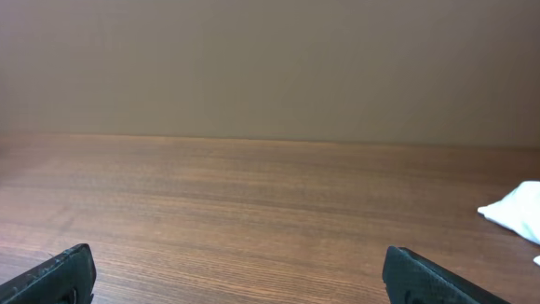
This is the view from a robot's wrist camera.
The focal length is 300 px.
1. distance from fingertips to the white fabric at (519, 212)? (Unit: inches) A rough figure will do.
About 16 in.
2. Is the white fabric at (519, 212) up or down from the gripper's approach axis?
Down.
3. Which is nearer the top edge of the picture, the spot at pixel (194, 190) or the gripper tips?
The spot at pixel (194, 190).
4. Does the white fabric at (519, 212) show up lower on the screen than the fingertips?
No.
